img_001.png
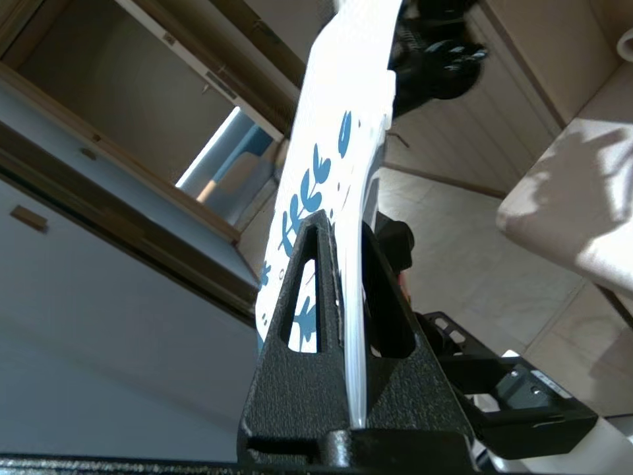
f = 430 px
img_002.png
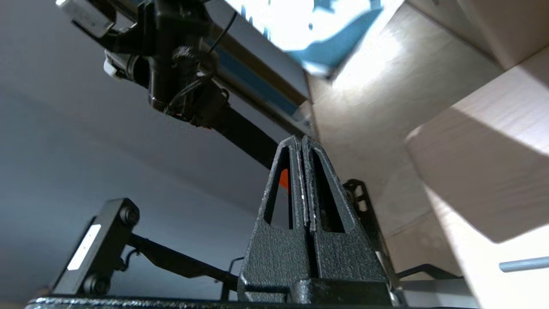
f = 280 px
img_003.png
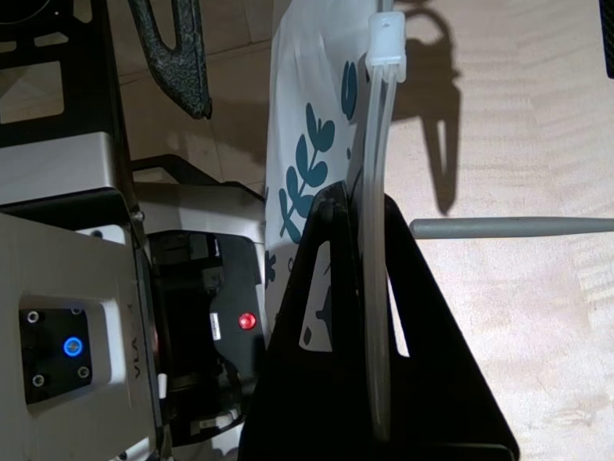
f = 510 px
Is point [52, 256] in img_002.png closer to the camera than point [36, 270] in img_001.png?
yes

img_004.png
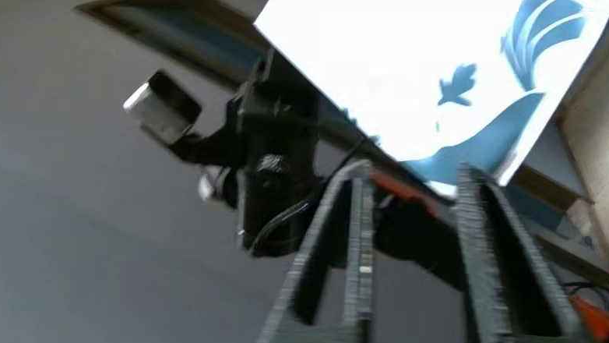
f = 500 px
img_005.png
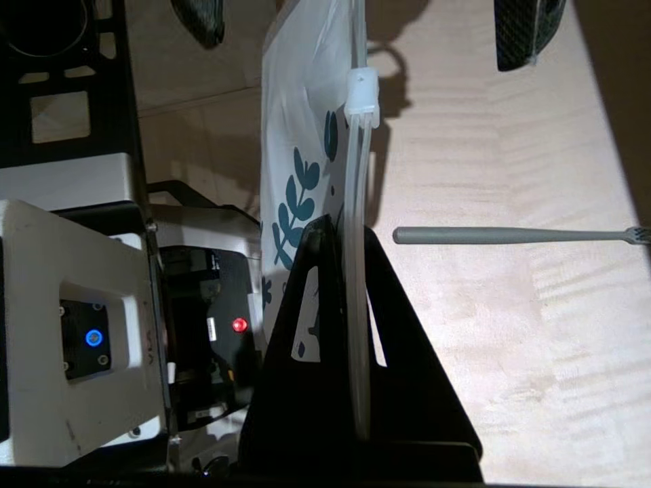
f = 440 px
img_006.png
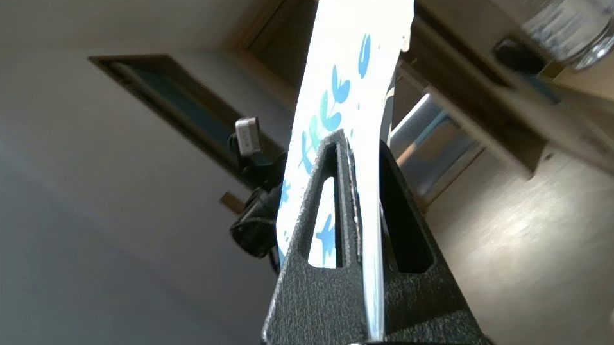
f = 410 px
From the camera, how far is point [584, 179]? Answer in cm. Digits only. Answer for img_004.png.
214.3

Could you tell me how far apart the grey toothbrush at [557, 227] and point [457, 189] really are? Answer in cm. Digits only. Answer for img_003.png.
5.6

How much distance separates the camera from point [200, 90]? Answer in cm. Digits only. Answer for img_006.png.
206.6

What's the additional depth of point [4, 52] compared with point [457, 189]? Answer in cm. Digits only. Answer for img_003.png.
19.9

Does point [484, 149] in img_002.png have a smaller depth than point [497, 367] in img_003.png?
no

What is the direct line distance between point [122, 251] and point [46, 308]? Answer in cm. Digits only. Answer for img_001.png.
60.5

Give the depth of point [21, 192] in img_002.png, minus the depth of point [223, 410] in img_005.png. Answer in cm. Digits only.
-17.8

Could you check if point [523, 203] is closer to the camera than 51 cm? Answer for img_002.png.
yes

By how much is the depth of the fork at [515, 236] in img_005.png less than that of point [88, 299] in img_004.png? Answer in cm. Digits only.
61.5

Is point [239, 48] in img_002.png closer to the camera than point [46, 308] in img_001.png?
no

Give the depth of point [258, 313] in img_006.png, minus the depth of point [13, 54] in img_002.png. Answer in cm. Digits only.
40.0

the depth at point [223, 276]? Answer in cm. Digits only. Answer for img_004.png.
103.8

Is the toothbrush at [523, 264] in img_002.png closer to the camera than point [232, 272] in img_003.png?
yes

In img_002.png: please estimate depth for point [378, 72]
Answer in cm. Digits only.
188.2

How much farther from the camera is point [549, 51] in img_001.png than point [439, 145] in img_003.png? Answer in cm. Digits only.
35.8

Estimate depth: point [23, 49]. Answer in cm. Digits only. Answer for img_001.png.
256.4

